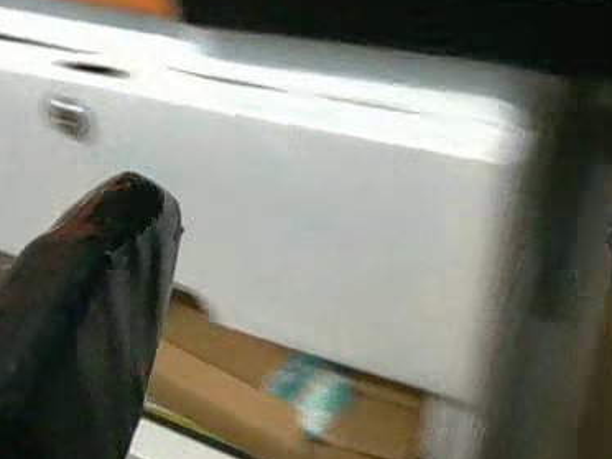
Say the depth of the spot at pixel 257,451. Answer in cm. 45.7 cm or so.
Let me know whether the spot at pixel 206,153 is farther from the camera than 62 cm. Nope.
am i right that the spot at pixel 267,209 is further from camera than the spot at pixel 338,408 Nope.
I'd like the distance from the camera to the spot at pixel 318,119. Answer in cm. About 25.4 cm.
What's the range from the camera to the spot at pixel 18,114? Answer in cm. Estimated at 32.1 cm.
